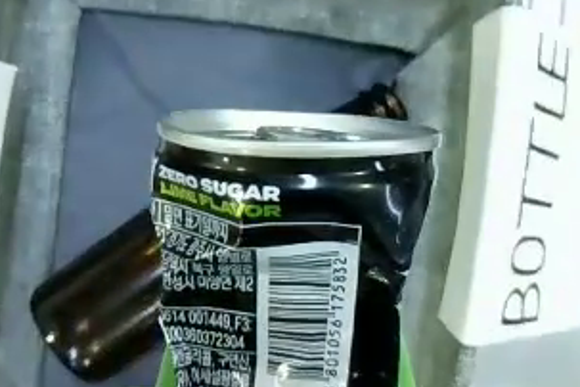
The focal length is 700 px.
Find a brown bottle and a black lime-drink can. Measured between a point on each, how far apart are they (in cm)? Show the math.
Brown bottle: at (98, 307), depth ≈ 29.8 cm
Black lime-drink can: at (290, 215), depth ≈ 10.4 cm
Offset in the image plane ≈ 8.3 cm
Depth offset = 29.8 - 10.4 = 19.4 cm
Straight-line distance = √(offset in the image plane² + depth offset²) = √(8.3² + 19.4²) = 21.1 cm
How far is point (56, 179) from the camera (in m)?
0.34
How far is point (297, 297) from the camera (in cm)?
10.6
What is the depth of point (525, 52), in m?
0.24
